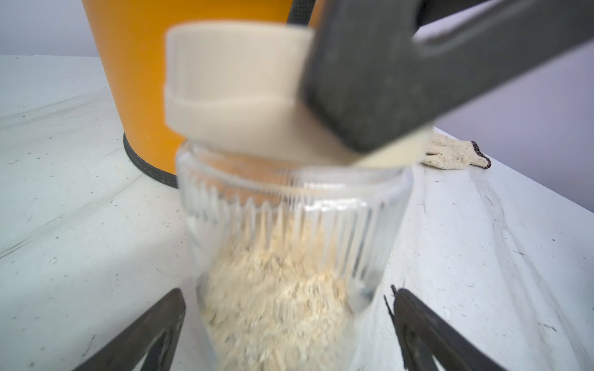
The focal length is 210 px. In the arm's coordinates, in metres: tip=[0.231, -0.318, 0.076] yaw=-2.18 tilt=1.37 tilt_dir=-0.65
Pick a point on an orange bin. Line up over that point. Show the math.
Orange bin: at (138, 80)
Going straight down, the gripper lands at: (274, 346)
Gap right in the picture ≈ -0.126 m
Gap up in the picture ≈ 0.130 m
Picture right, in the arm's axes = (cos(yaw), sin(yaw)) = (cos(-2.18), sin(-2.18)) = (-0.572, -0.820)
Picture up, in the arm's axes = (-sin(yaw), cos(yaw)) = (0.820, -0.572)
Move = gap right × picture right + gap up × picture up = -0.126 × (-0.572, -0.820) + 0.130 × (0.820, -0.572) = (0.179, 0.029) m
Target = tip + move = (0.231, -0.318) + (0.179, 0.029) = (0.410, -0.289) m
Length of the move = √(0.179² + 0.029²) = 0.181 m
Lined up already (within 0.02 m)? 0.181 ≥ 0.02, so no
